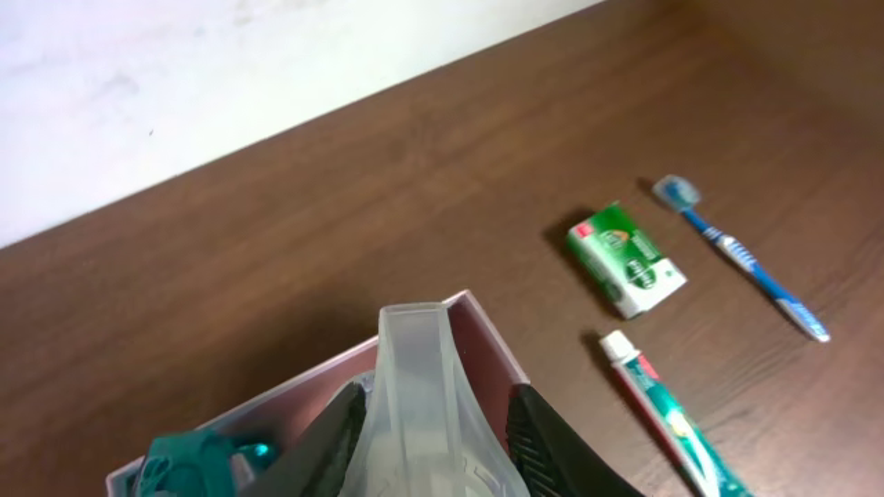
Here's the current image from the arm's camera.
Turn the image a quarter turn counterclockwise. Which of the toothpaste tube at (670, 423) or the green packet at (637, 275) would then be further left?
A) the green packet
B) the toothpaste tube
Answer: A
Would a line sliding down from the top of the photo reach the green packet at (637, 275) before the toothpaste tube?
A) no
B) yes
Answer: B
